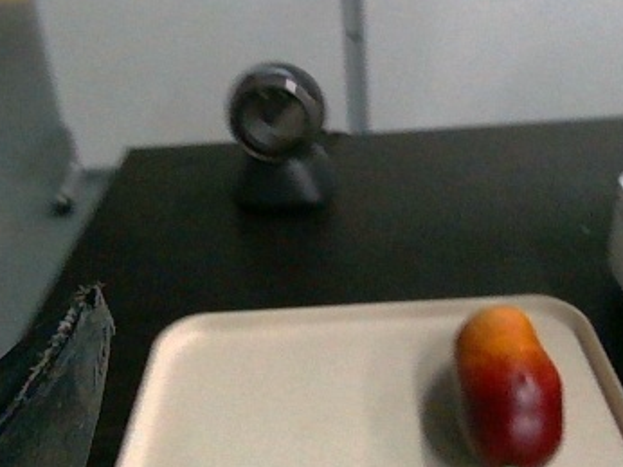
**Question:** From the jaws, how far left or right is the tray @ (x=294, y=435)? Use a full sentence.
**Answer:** Taken left-right from the claw, the tray @ (x=294, y=435) is located 3.2 cm to the left.

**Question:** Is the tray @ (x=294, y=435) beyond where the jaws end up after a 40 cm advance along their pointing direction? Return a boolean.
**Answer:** false

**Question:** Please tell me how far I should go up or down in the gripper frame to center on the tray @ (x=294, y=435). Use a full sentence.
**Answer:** Viewed through the wrist-mounted camera, the tray @ (x=294, y=435) is displaced vertically from the gripper's boresight by 31.3 cm down.

